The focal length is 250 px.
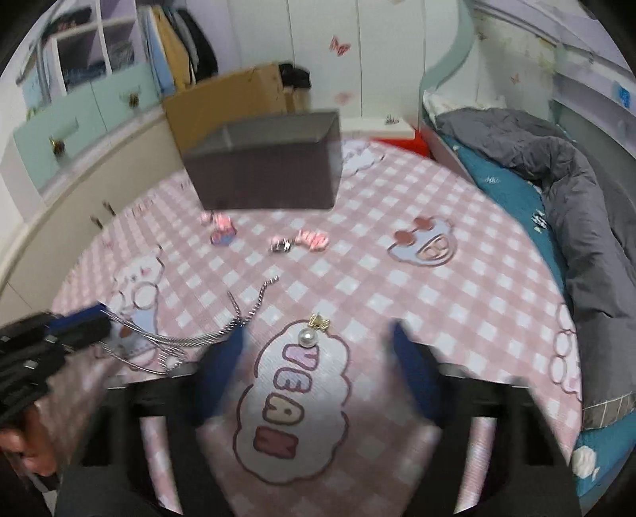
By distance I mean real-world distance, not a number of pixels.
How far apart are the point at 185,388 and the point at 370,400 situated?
9.1cm

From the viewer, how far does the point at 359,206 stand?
217 mm

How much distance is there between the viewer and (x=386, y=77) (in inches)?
45.31

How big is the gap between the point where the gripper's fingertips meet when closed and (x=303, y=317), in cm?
2.3

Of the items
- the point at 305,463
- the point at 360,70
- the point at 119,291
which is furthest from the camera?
the point at 360,70

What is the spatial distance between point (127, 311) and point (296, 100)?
131.8 cm

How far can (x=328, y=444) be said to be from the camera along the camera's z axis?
0.097 meters

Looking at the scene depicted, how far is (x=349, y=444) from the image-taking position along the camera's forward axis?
96 millimetres

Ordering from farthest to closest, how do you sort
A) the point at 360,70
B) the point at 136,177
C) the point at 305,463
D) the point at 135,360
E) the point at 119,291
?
1. the point at 360,70
2. the point at 136,177
3. the point at 119,291
4. the point at 135,360
5. the point at 305,463

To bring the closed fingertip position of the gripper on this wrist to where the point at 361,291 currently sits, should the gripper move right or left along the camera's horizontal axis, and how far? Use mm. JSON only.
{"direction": "right", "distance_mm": 28}

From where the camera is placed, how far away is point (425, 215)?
20.0 cm

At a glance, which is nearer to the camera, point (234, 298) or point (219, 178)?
point (234, 298)

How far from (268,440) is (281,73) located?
1340 mm

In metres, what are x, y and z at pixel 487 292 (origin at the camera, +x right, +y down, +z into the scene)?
(0.120, 0.023, 0.142)

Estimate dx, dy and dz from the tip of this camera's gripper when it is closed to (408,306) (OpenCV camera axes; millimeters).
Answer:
(56, -7, 16)

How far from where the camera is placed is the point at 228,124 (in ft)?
0.845

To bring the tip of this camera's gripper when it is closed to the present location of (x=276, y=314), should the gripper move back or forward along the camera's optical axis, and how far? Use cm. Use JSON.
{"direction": "forward", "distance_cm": 2.5}

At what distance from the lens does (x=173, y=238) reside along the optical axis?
0.738 feet

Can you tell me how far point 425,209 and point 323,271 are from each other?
11.2 cm

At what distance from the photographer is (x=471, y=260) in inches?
6.37

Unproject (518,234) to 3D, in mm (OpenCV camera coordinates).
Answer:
(189, -24, 173)

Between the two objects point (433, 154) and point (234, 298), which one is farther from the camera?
point (433, 154)

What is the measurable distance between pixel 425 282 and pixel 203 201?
8.82 inches

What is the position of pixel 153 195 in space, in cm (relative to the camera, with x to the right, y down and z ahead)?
(-24.9, -9.8, 30.6)

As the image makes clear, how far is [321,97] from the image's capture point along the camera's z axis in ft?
4.269

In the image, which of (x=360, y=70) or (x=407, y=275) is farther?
(x=360, y=70)

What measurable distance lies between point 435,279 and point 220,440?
169mm
